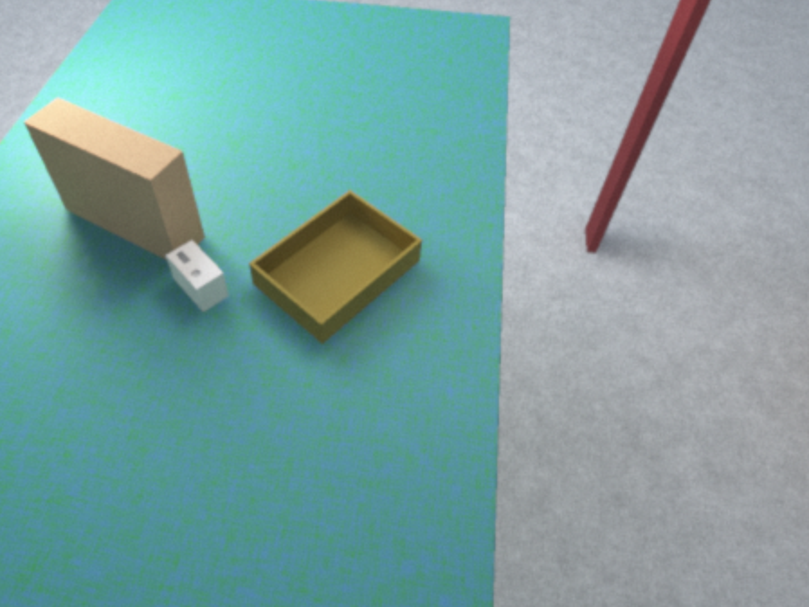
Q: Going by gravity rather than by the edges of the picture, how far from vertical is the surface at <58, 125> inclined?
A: 89°
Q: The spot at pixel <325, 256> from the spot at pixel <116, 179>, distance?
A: 33.9 cm
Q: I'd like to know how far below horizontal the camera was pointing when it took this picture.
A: 54°
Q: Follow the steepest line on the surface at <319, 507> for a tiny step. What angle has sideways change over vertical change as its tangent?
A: 90°
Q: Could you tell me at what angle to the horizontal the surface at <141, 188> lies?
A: 89°
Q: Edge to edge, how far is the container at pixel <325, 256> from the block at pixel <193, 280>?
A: 4.2 cm
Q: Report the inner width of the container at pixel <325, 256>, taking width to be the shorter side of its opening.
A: 14.7 cm
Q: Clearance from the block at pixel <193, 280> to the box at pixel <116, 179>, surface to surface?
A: 1.7 cm
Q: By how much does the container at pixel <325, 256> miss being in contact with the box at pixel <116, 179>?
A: 12.5 cm
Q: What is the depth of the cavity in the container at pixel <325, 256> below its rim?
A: 4.7 cm
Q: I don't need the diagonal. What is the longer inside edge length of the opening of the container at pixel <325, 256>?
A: 20.8 cm
